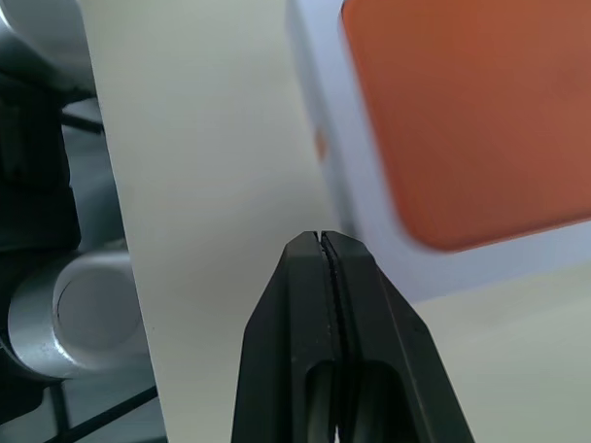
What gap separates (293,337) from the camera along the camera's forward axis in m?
0.060

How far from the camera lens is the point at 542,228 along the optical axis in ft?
0.330

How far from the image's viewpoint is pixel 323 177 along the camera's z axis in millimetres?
135

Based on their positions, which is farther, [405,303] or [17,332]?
[17,332]

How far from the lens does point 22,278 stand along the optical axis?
267 millimetres

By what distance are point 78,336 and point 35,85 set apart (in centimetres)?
21.2

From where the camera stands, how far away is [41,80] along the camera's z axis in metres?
0.309

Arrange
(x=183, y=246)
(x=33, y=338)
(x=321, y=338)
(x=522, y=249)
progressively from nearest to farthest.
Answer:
(x=321, y=338) → (x=522, y=249) → (x=183, y=246) → (x=33, y=338)

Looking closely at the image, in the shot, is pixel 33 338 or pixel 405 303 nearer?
pixel 405 303

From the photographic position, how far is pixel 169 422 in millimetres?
129

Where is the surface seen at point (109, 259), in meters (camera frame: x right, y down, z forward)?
(-0.145, 0.030, 0.294)

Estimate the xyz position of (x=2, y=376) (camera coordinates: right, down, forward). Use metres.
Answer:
(-0.195, 0.103, 0.248)

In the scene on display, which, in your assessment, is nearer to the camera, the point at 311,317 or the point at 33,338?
the point at 311,317

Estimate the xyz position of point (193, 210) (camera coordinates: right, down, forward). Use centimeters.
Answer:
(-3.8, -0.4, 14.4)

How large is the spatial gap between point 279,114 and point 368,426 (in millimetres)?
110

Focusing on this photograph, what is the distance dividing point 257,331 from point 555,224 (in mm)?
84

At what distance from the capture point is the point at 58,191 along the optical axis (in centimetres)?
31.1

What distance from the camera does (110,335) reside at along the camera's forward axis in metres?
0.271

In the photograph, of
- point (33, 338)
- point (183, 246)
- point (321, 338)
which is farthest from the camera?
point (33, 338)

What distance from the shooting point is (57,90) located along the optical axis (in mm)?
324

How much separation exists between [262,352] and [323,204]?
0.078 metres

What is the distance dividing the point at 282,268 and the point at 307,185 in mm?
66

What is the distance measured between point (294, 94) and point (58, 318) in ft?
0.721
